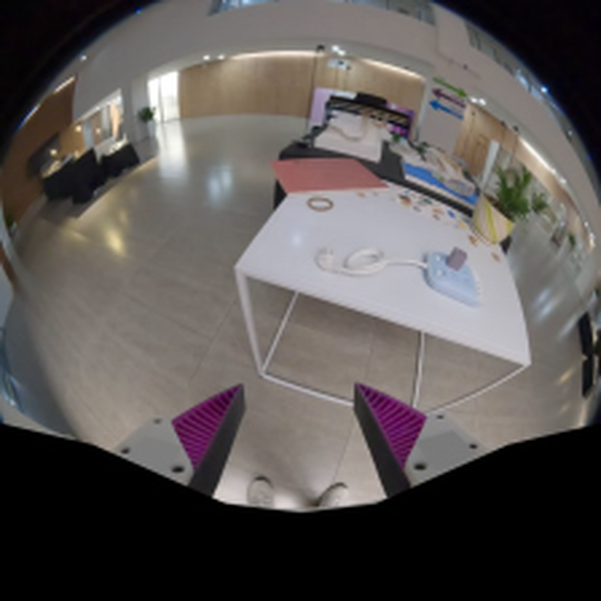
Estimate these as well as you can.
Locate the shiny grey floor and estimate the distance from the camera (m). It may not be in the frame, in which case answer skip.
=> (162,296), 1.324 m
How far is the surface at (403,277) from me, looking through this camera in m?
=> I'd say 0.483 m.
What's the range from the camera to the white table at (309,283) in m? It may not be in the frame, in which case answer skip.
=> The white table at (309,283) sits about 0.450 m away.
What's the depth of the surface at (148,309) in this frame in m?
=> Somewhere near 1.255 m.
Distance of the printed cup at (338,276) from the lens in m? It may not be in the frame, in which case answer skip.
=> skip
